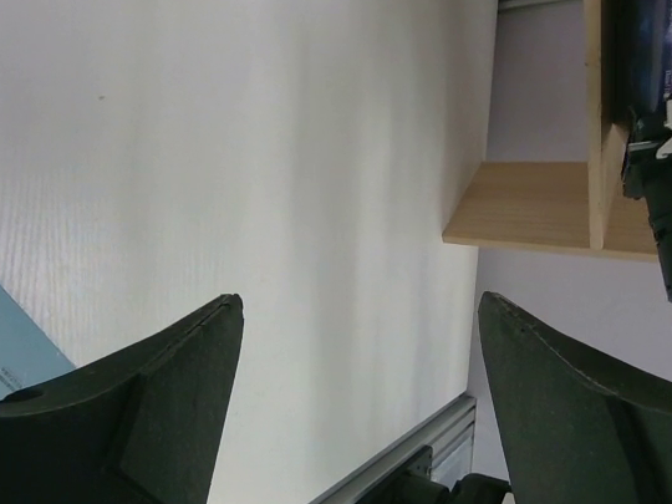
Q: Of the surface at [347, 123] and the surface at [40, 60], which lies nearer to the camera?
A: The surface at [40, 60]
Q: For this image, determine the depth of the surface at [116, 100].
A: 29.0 cm
Q: Compute the norm of the vector from the surface at [116, 100] to the surface at [443, 415].
A: 69.7 cm
